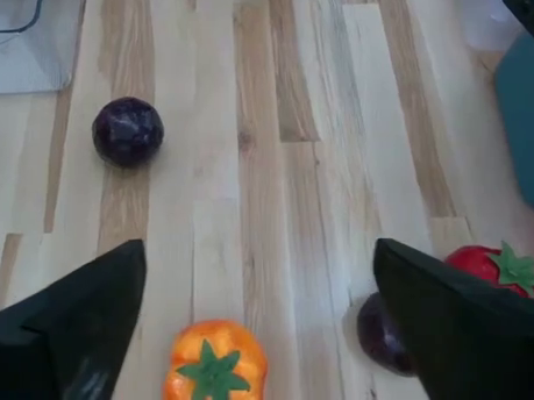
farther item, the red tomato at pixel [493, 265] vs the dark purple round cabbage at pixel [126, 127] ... dark purple round cabbage
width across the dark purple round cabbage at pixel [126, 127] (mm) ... 60
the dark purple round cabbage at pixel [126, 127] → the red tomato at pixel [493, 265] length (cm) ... 31.1
